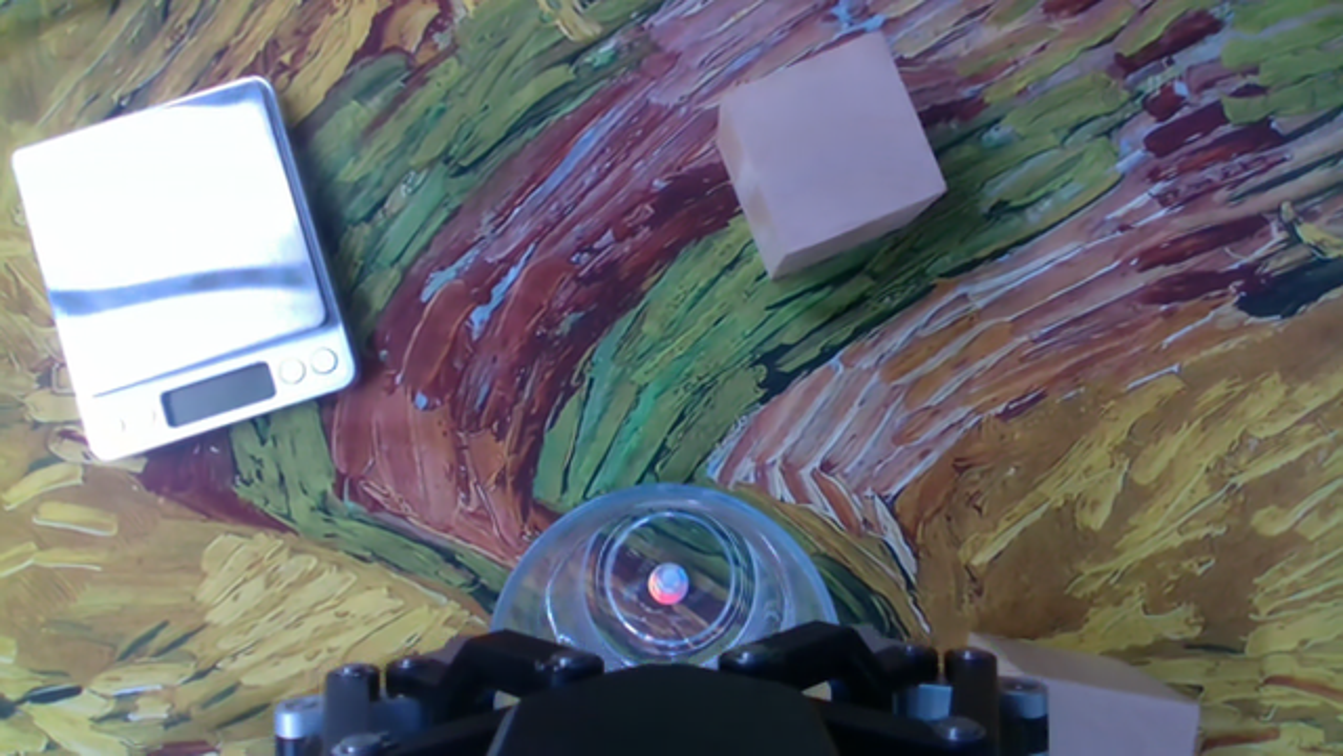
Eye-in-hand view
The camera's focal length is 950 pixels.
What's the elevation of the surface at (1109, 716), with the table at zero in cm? approx. 6 cm
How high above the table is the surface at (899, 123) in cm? approx. 6 cm
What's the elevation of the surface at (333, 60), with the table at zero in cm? approx. 0 cm
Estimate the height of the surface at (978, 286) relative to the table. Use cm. approx. 0 cm
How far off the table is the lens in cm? approx. 37 cm
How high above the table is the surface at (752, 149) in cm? approx. 6 cm
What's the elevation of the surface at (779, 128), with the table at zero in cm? approx. 6 cm
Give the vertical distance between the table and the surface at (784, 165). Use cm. approx. 6 cm
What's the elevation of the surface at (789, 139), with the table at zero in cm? approx. 6 cm
